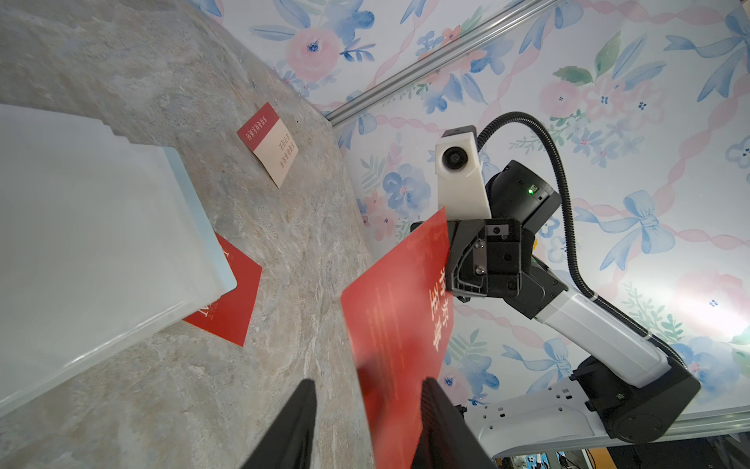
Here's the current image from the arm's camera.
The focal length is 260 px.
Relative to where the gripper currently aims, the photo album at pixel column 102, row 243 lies 0.190 m to the left and 0.002 m up.
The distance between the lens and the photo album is 0.186 m.
